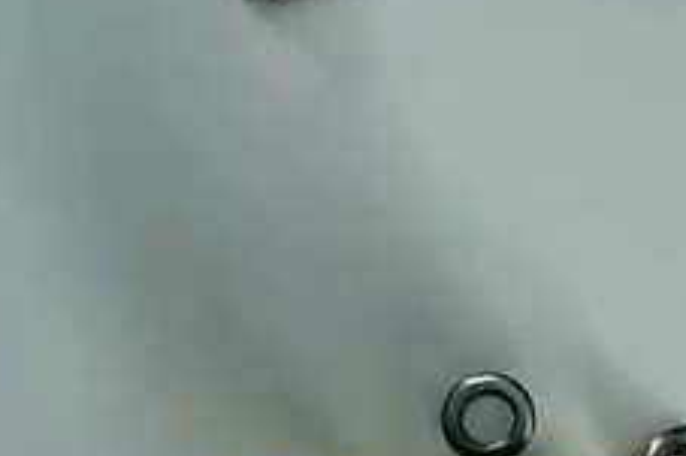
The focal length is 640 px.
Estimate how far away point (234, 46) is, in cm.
15.7
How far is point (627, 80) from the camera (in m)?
0.148
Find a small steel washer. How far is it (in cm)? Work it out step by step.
Pixel: (478, 388)
Opposite edges: (442, 418), (533, 418)
Apparent span = 533 - 442 = 91 px
Actual span: about 1.9 cm
Depth = focal length * actual span / apparent span = 640 * 1.9 / 91 = 13.4 cm
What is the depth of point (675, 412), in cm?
12.7
